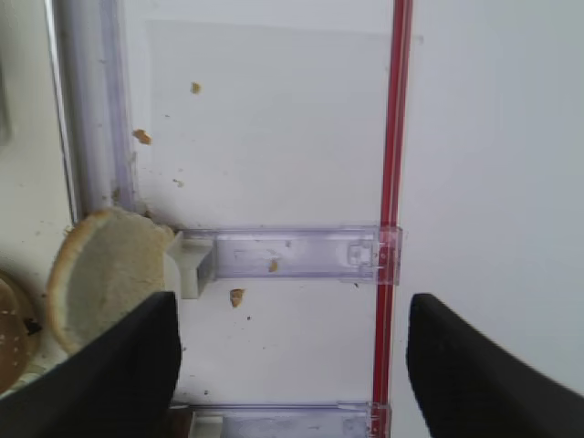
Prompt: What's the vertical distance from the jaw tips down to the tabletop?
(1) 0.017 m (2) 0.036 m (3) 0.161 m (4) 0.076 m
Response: (3) 0.161 m

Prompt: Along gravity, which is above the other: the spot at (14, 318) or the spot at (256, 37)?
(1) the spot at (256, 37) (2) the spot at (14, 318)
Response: (2) the spot at (14, 318)

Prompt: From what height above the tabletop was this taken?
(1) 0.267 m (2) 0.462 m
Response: (1) 0.267 m

